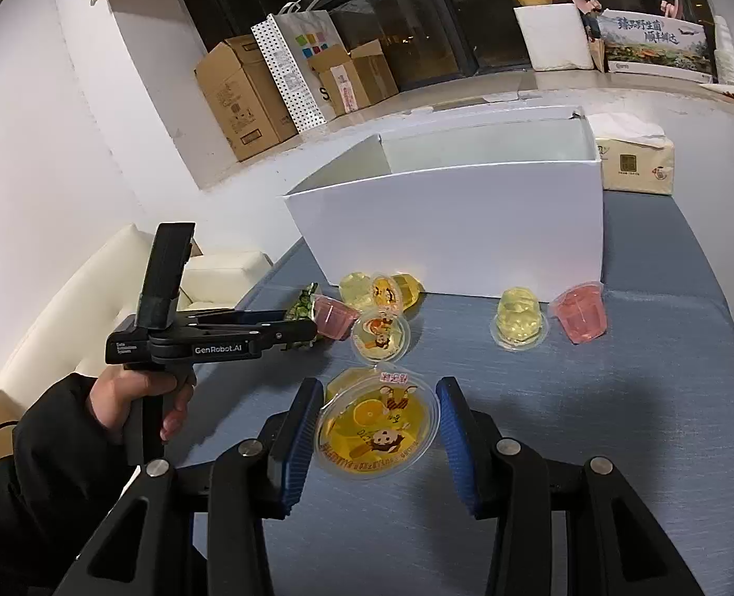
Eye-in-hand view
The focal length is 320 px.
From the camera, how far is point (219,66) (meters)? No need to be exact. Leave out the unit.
0.70
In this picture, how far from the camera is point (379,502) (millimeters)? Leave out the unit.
169
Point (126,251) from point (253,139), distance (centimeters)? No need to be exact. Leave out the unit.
69
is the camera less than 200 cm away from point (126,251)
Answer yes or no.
yes
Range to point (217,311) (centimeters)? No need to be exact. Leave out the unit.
30
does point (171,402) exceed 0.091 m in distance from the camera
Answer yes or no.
yes
